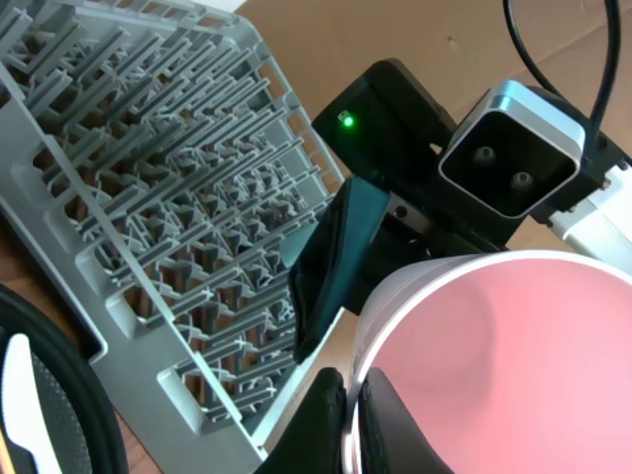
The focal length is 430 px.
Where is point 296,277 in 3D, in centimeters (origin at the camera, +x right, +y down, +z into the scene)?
(-0.8, 1.8, 19.9)

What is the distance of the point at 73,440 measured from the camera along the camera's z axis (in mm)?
333

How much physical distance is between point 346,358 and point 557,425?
613mm

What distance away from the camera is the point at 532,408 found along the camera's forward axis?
0.120m

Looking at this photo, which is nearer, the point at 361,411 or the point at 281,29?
the point at 361,411

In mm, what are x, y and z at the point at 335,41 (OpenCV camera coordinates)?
(39, -390, 849)

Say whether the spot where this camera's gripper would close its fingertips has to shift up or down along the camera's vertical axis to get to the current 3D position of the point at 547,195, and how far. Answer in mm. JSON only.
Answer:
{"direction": "up", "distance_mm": 51}

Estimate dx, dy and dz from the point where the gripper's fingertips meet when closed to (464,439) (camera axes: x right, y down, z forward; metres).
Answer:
(0.037, 0.026, 0.028)

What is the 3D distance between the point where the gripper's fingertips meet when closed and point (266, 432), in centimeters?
39.8

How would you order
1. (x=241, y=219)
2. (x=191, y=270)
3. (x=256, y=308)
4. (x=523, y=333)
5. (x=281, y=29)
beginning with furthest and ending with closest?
(x=281, y=29), (x=241, y=219), (x=256, y=308), (x=191, y=270), (x=523, y=333)

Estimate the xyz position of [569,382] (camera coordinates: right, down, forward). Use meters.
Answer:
(0.071, 0.041, 0.113)

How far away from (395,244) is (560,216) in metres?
0.111

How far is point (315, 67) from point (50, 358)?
2.376 feet

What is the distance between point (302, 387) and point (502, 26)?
2.296 ft

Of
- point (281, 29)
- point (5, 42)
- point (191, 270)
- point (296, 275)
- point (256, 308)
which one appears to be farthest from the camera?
point (281, 29)

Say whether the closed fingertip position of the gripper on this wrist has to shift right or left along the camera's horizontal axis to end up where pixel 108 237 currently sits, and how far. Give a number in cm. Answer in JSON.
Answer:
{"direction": "left", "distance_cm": 15.6}

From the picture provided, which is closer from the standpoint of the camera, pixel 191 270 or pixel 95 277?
pixel 95 277

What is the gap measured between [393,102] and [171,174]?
1.107 feet

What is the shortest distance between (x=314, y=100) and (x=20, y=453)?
0.762 metres

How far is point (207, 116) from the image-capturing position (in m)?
0.585

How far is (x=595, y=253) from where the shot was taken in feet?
0.808

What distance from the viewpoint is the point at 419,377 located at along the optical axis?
0.133m

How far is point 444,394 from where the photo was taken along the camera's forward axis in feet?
0.428

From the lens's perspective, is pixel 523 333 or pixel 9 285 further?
pixel 9 285

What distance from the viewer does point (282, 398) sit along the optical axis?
0.489m

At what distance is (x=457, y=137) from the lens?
180 mm

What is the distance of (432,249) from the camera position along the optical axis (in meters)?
0.202
